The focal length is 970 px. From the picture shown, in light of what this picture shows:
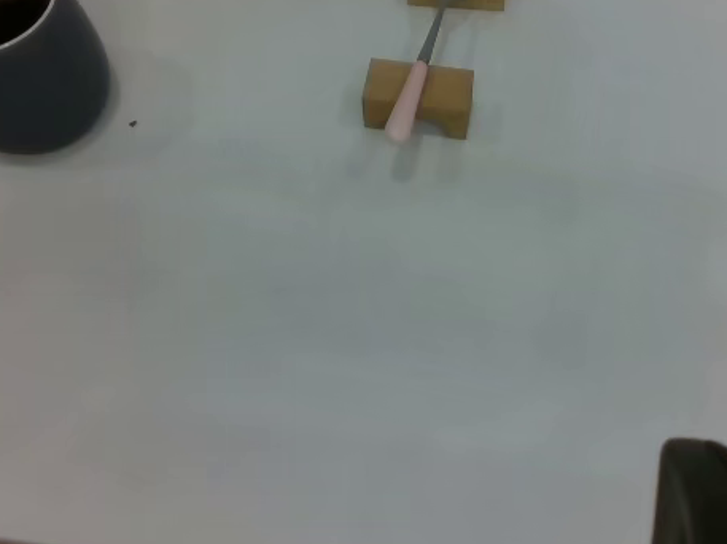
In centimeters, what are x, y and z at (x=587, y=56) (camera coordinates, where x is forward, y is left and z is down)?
(57.8, -13.6, -13.1)

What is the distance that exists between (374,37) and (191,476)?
28.5 cm

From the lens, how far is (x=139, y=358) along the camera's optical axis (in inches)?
19.70

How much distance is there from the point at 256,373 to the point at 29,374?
114 mm

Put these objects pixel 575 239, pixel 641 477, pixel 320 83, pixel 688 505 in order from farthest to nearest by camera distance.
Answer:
pixel 320 83
pixel 575 239
pixel 641 477
pixel 688 505

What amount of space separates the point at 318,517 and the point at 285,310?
0.109 meters

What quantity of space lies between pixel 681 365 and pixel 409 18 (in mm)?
268

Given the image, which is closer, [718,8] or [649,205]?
[649,205]

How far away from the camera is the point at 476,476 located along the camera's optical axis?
1.525 ft

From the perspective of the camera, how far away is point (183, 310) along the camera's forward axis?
512 mm

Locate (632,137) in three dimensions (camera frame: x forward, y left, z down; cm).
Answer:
(55.0, -15.5, -7.7)

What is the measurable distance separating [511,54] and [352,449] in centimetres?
26.1

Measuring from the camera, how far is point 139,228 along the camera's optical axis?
1.758 ft

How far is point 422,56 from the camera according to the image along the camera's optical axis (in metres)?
0.574

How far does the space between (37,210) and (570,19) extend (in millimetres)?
334

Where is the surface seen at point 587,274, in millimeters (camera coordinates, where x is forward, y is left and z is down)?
(511, -119, 1)

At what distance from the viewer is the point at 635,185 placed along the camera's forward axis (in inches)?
21.07

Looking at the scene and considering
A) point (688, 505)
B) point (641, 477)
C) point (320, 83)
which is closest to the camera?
point (688, 505)

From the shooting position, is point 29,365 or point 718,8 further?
point 718,8

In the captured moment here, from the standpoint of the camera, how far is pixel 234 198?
0.543 meters

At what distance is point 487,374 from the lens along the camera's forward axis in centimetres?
48.8

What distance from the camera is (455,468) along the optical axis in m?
0.467

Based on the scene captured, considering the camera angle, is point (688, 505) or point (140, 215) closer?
point (688, 505)
